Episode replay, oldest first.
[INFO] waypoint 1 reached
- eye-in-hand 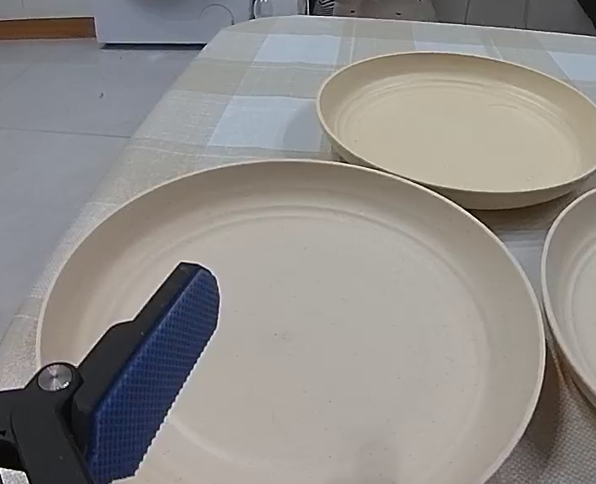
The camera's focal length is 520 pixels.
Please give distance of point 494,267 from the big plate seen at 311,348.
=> 105 millimetres
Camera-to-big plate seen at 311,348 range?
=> 261 millimetres
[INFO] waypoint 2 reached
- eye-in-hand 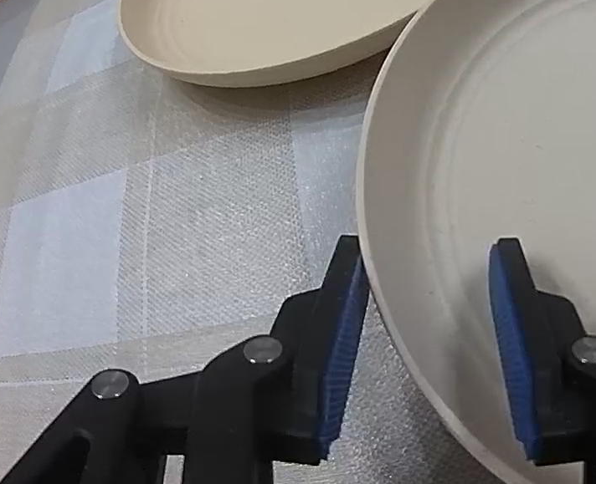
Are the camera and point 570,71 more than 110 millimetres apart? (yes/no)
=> Yes
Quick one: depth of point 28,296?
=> 249 millimetres
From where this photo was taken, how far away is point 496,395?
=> 128 millimetres
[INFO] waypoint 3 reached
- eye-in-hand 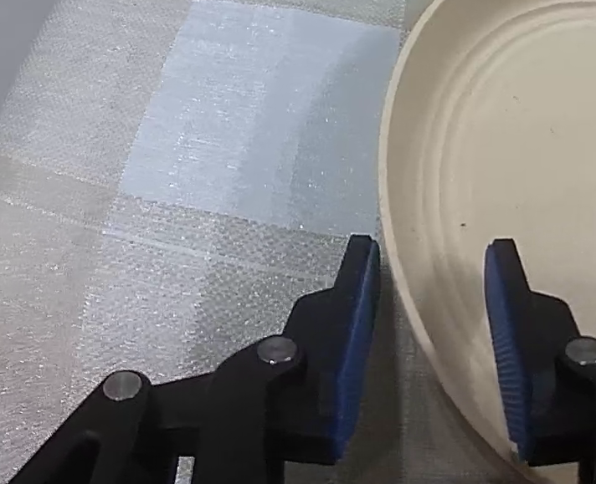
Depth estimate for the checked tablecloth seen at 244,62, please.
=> 194 millimetres
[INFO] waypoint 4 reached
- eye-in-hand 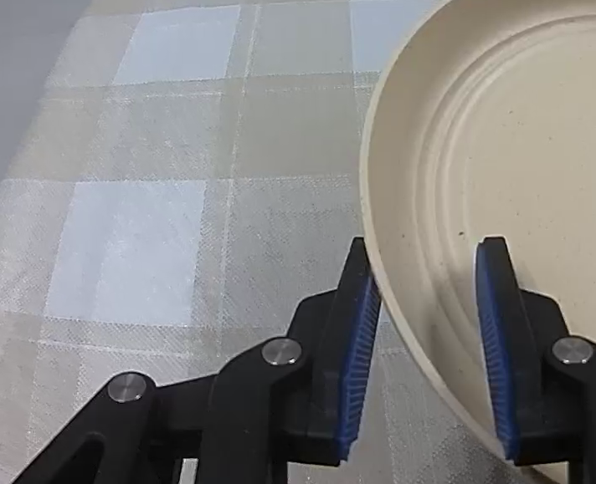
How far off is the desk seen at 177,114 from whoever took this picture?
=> 358 millimetres
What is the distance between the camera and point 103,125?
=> 361 millimetres
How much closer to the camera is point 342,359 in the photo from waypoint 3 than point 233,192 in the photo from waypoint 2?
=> 141 millimetres
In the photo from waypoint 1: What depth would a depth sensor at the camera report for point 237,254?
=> 316 millimetres
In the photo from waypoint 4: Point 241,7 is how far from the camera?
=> 421 millimetres
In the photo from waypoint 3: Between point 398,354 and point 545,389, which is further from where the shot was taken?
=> Point 398,354
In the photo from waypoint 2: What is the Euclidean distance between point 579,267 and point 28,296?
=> 256 millimetres
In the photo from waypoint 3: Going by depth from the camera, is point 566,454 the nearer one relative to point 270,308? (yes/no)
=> Yes
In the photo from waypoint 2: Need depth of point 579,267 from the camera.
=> 145 millimetres
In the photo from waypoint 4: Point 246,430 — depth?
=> 73 millimetres
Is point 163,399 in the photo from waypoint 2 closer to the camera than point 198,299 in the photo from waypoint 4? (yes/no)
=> Yes
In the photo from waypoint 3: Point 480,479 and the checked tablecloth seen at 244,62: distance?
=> 172 millimetres
